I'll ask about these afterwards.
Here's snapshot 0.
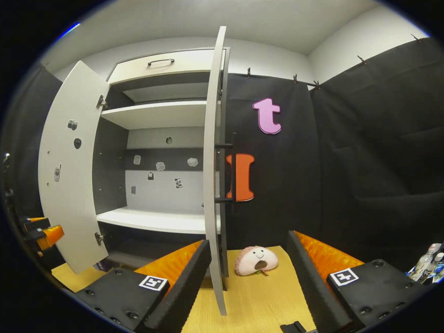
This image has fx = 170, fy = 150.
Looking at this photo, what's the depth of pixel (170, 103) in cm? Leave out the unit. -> 50.9
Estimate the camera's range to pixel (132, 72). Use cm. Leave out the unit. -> 52.7
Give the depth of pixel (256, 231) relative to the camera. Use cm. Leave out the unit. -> 93.9
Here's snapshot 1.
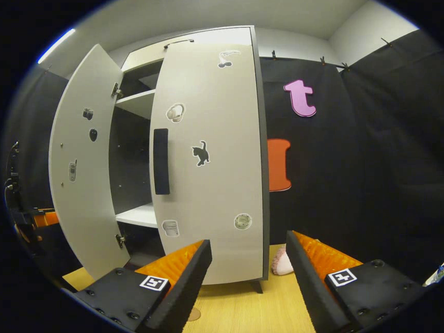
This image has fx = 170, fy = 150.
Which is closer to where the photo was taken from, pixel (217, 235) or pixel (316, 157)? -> pixel (217, 235)
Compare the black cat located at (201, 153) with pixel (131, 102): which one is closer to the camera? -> black cat located at (201, 153)
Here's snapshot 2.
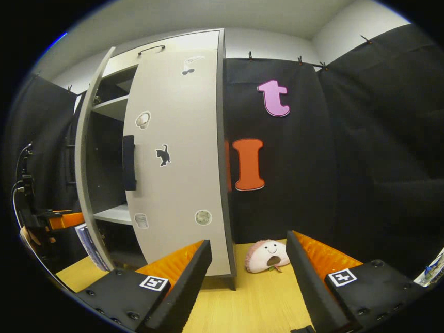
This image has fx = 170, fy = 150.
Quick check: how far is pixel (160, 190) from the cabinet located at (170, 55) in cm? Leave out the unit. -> 49.5
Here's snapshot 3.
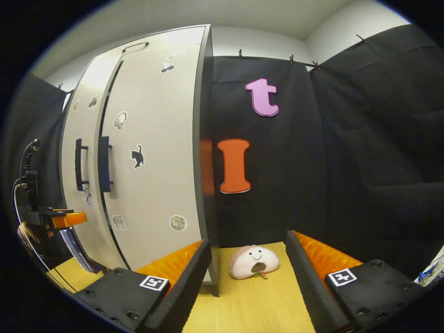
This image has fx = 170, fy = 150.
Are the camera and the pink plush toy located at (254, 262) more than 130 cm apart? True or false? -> False.
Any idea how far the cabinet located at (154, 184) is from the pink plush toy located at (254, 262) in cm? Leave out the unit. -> 49.5
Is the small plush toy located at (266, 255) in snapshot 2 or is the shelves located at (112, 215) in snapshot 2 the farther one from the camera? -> small plush toy
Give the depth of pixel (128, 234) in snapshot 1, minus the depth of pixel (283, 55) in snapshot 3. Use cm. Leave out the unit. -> -52.5
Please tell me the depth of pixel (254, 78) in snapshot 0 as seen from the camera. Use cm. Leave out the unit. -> 106.5
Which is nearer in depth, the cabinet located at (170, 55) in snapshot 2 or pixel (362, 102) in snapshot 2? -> cabinet located at (170, 55) in snapshot 2
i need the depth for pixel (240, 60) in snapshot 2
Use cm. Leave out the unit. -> 92.9
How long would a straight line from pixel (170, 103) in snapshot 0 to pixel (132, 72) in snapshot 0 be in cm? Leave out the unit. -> 31.1
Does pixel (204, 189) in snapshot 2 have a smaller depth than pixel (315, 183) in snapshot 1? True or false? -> True.
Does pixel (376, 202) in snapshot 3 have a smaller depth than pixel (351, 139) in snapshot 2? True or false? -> True.
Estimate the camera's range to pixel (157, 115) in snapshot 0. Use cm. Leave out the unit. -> 58.3
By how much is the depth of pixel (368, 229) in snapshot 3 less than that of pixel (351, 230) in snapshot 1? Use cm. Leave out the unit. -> 19.1
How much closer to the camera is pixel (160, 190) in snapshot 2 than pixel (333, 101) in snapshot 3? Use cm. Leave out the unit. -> 39.1
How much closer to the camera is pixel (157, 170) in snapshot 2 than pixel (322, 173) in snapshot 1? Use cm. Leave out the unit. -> 40.4
